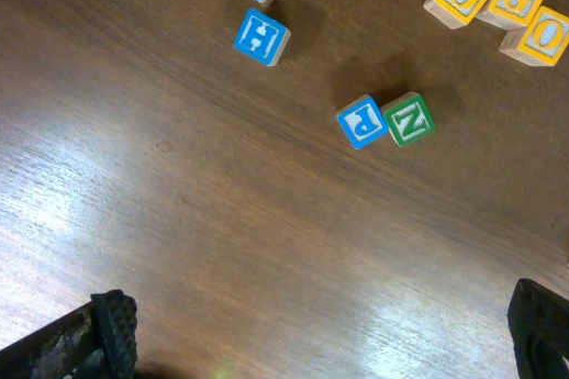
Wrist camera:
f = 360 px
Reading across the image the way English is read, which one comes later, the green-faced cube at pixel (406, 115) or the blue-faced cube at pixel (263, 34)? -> the green-faced cube
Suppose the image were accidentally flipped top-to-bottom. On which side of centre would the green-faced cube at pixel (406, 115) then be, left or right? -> right
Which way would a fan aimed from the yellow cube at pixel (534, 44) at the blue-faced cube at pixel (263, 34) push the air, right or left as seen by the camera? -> left
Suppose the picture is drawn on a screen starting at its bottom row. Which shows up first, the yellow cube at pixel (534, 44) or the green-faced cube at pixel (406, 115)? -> the green-faced cube
